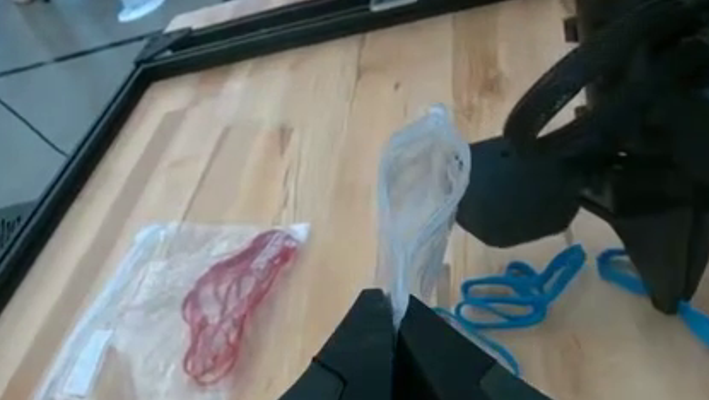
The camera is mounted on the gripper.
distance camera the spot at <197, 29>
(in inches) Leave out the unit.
27.3
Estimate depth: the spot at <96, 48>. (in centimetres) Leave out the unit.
321.0
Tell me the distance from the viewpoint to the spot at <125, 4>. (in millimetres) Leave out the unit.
3413
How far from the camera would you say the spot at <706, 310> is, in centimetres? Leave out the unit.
26.9
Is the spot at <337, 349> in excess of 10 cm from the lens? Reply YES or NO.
NO
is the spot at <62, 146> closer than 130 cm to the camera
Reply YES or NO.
NO
